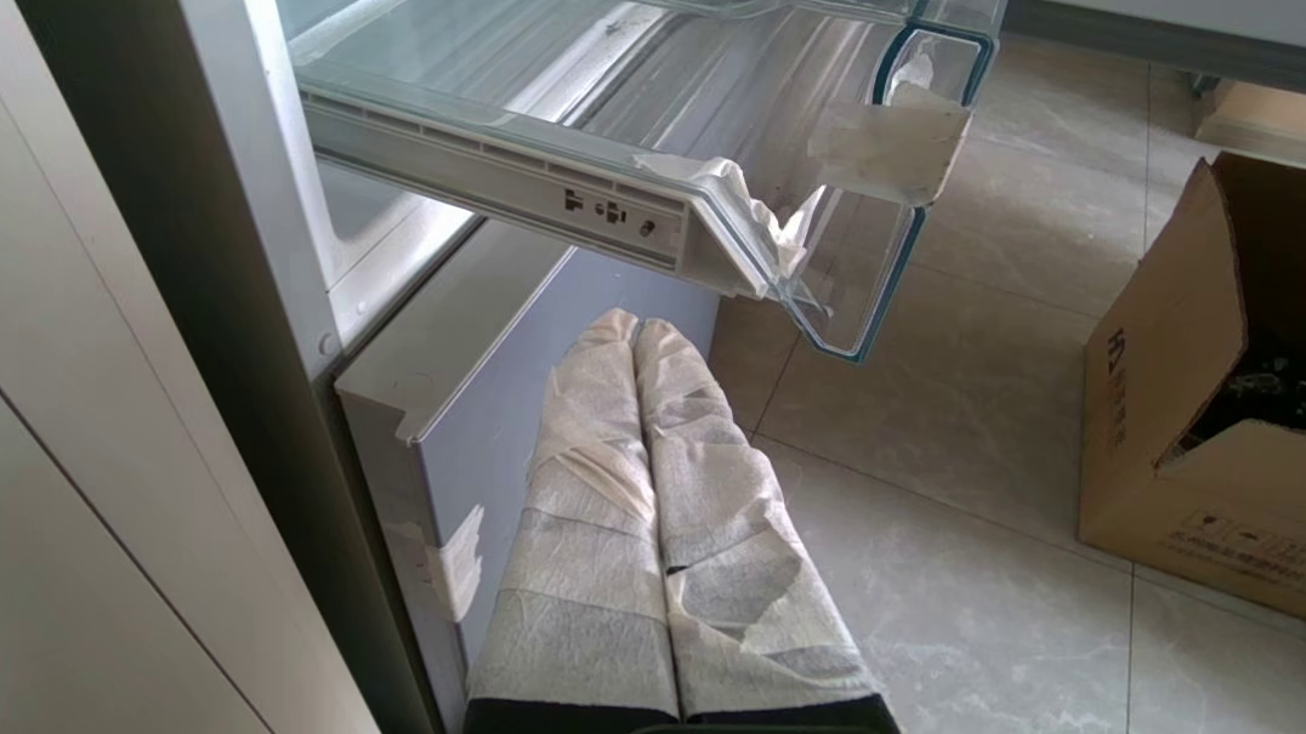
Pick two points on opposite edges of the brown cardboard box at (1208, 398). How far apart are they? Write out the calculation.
Actual size: about 63.4 cm
Edge pixels: (1208, 165), (1208, 584)
Size in pixels = 584 - 165 = 419 px
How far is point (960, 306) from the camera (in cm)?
154.1
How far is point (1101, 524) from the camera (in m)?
1.158
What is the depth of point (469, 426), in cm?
38.7
